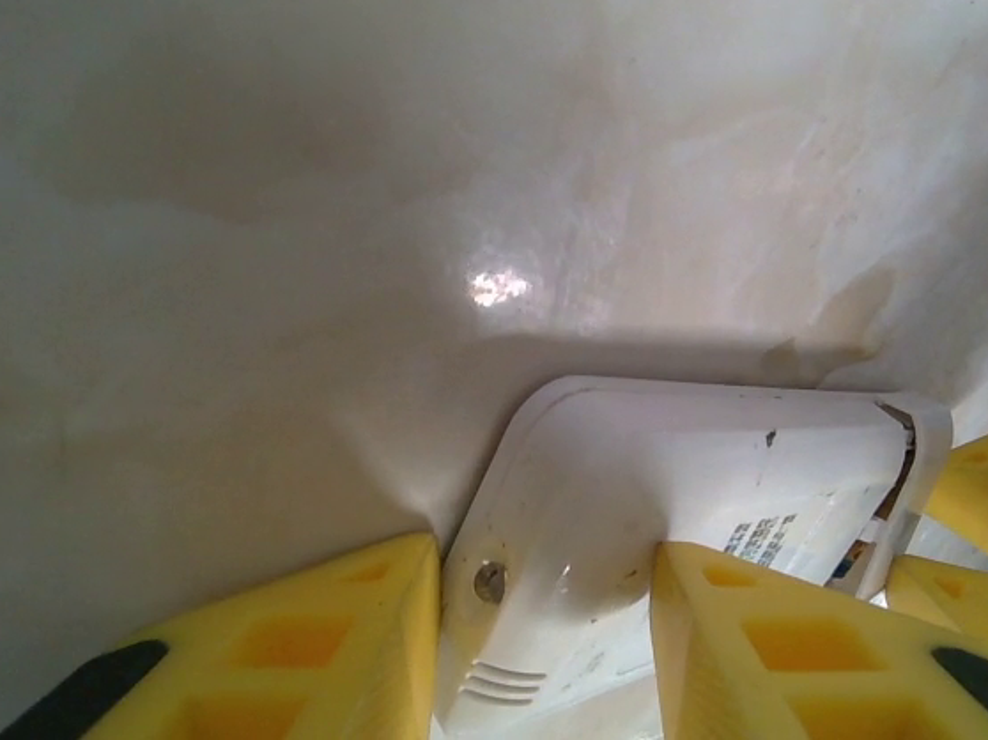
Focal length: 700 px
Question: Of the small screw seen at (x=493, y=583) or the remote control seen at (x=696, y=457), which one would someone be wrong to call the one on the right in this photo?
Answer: the small screw

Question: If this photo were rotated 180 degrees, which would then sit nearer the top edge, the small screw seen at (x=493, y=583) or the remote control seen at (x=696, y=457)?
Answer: the small screw

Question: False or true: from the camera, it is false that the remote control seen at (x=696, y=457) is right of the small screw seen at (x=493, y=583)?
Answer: false

